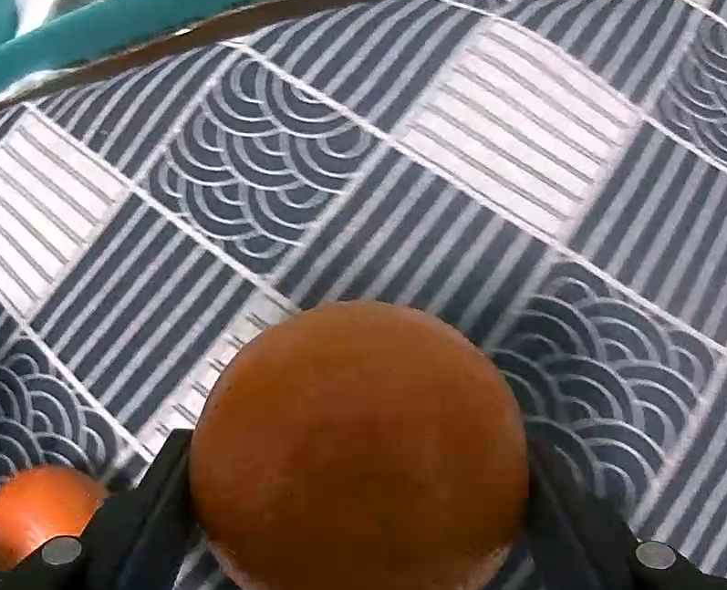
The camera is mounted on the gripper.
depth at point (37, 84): 32.9 cm
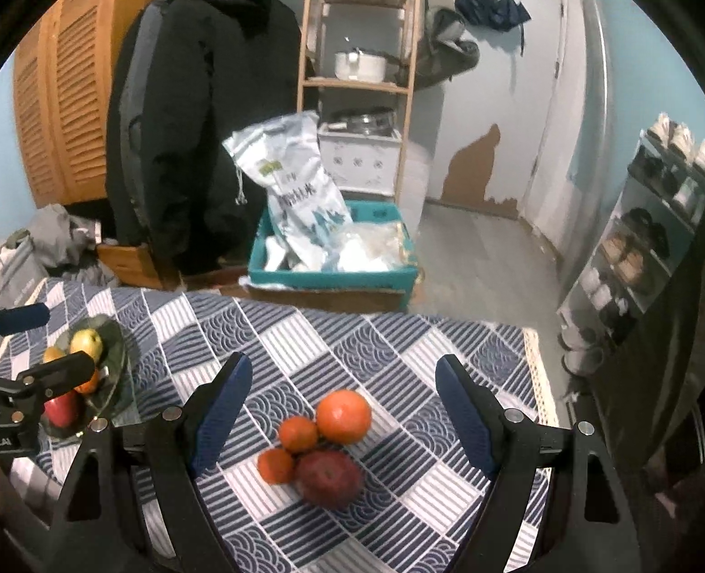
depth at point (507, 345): 39.9 cm
